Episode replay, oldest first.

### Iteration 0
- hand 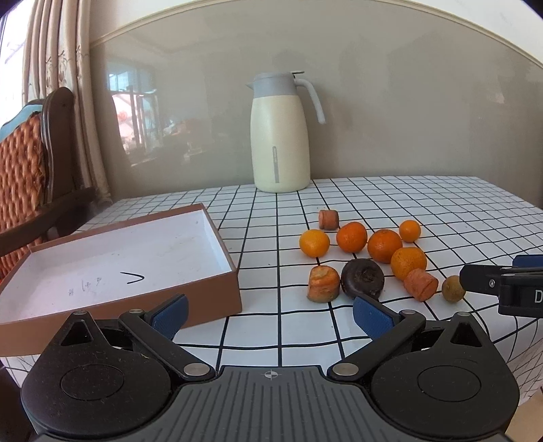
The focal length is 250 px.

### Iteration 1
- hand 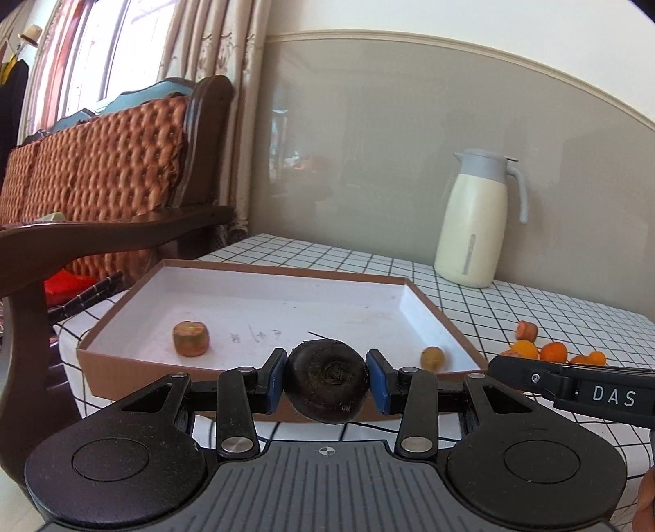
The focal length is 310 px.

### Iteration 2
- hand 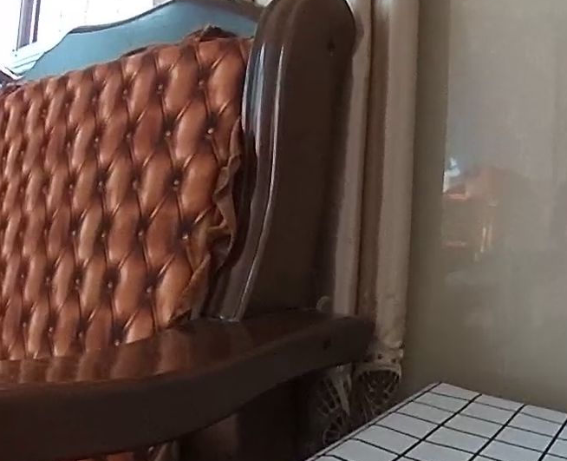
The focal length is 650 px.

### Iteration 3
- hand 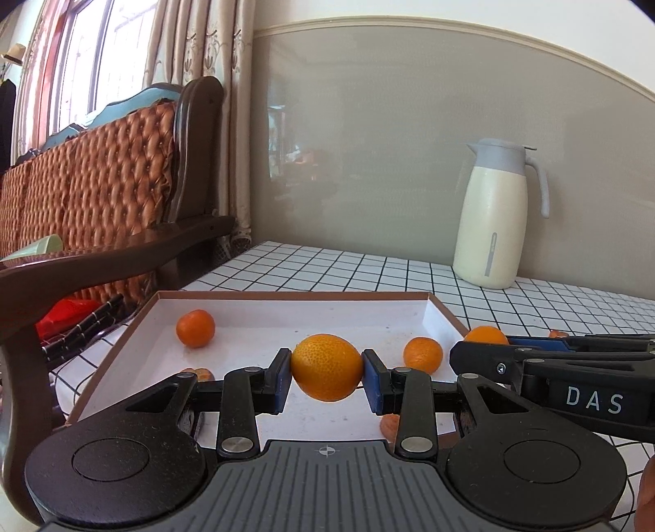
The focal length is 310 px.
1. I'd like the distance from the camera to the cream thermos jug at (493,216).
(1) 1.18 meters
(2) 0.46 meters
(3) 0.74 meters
2
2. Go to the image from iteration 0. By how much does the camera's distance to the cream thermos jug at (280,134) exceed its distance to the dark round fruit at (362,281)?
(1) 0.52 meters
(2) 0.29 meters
2
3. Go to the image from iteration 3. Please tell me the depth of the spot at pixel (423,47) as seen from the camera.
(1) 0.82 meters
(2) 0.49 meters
2
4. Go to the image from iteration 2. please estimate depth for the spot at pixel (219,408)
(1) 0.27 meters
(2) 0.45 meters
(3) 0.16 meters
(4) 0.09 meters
2
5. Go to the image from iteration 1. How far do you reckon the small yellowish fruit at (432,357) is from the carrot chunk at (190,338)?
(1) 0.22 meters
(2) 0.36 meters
1
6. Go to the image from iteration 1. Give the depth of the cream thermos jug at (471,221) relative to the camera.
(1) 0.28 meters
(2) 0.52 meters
2
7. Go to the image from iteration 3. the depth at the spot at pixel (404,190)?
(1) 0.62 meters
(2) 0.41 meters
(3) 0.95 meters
1
